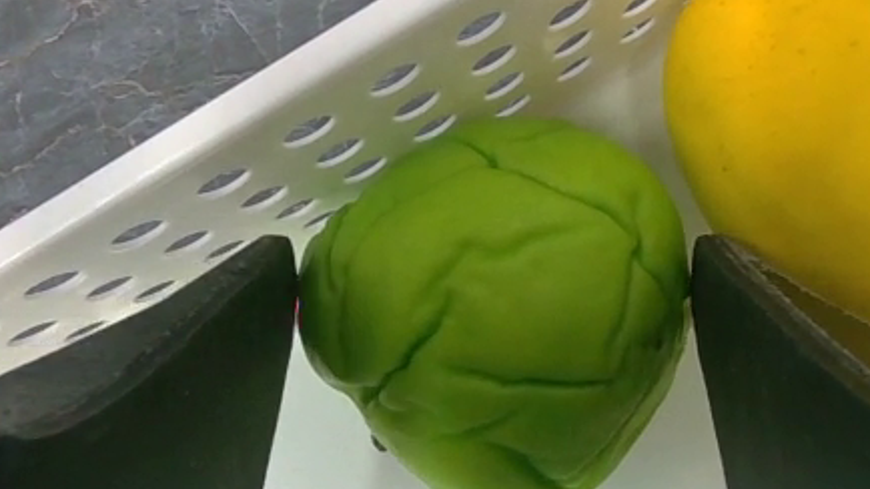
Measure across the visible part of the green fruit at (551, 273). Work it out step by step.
True span ≈ 6.0 cm
Endpoints: (372, 433), (657, 180)
Span in pixels = √((657 - 372)² + (433 - 180)²) = 381 px
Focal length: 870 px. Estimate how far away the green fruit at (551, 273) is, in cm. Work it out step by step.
Distance = focal length · true span / span in pixels = 870 · 6.0 / 381 = 13.7 cm
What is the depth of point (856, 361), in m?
0.090
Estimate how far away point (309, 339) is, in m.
0.138
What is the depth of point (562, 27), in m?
0.147
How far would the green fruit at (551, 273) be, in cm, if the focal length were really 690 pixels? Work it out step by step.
Distance = focal length · true span / span in pixels = 690 · 6.0 / 381 = 10.9 cm
